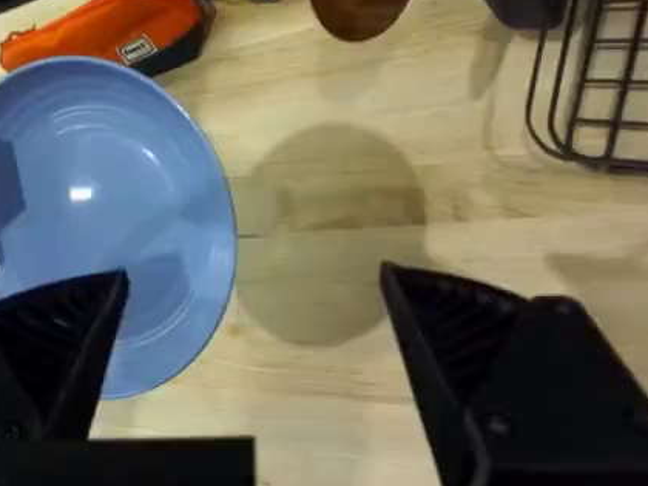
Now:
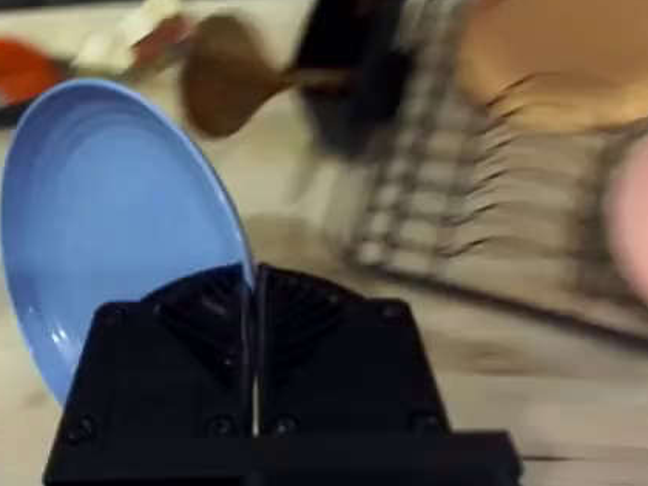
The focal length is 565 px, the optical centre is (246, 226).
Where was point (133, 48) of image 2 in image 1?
out of view
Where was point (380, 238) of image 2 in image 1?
[603, 121]
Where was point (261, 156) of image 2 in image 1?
[431, 49]
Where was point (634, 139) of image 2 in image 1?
out of view
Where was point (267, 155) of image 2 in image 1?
[439, 46]
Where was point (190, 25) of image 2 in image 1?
out of view
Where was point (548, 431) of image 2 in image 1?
out of view
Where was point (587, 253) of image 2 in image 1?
out of view
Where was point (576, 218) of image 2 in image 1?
out of view
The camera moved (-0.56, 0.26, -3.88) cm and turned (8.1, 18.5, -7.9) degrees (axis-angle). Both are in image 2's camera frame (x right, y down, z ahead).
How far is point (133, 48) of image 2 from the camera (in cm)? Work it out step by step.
In image 1: out of view, so can't triangulate
Depth by eye ≈ 52.3 cm
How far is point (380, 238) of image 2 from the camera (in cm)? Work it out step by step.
In image 1: (603, 121)
Lens distortion: small
Corrected for the turn = (603, 121) rotated by (-8.1, -18.5, 7.9) degrees = (387, 242)
Shift in x = 387 − 380 = 7 px, too small to triangulate
Depth by eye ≈ 48.4 cm
